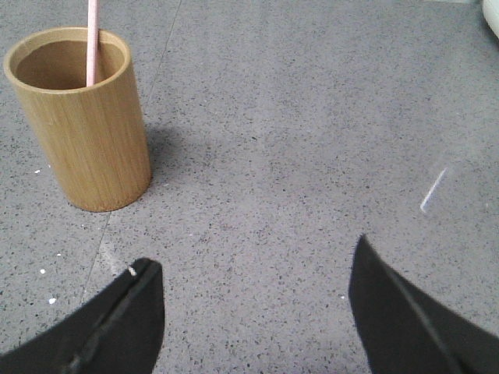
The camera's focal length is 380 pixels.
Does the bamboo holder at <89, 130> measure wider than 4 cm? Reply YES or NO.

YES

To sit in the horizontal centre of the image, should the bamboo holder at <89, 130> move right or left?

right

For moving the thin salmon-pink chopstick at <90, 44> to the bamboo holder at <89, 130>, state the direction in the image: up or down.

down

